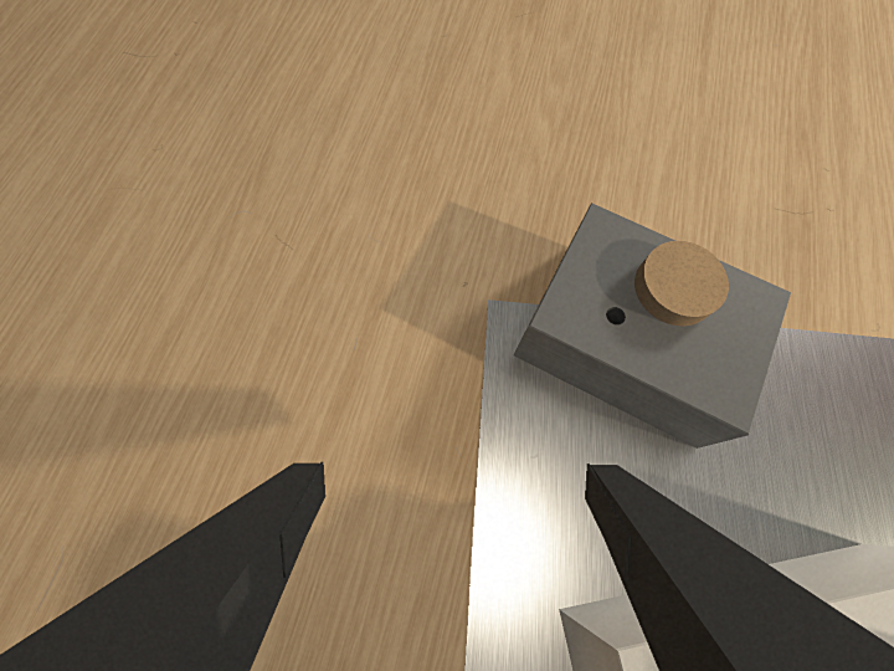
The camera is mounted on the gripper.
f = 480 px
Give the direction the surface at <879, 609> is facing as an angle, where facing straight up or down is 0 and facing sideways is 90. About 0 degrees.
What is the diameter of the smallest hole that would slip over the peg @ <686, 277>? About 3.3 centimetres.
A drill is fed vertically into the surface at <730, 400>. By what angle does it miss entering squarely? About 0 degrees.
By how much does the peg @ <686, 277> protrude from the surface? About 0.9 centimetres.
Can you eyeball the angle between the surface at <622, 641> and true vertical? About 1 degree.
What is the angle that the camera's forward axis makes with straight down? About 21 degrees.
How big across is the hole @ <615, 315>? About 0.8 centimetres.
